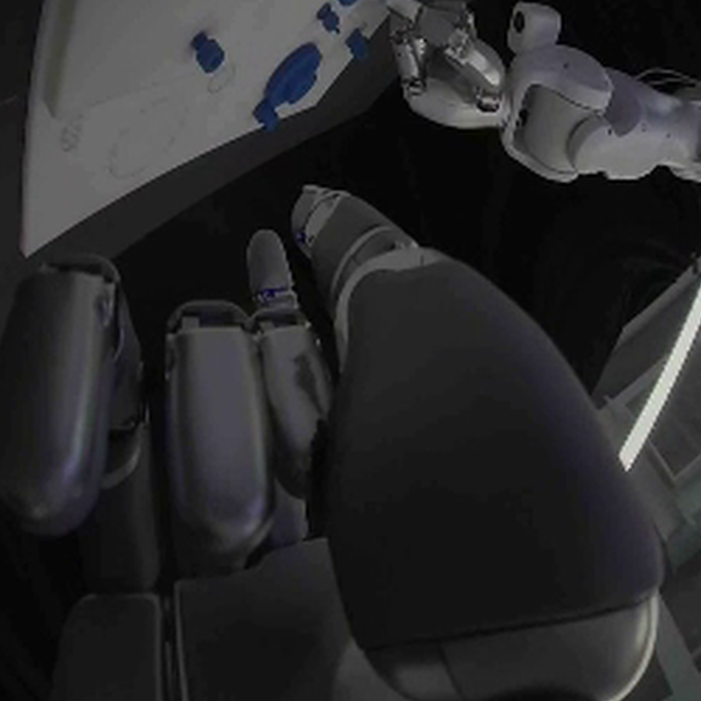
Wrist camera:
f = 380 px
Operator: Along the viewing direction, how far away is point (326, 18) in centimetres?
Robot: 25.6
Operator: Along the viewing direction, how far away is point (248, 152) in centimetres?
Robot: 43.1
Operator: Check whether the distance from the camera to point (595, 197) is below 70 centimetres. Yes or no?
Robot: no
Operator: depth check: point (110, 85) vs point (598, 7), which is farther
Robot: point (598, 7)
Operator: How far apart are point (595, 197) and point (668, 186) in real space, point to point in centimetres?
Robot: 36.1
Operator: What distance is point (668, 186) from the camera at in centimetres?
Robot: 100.4
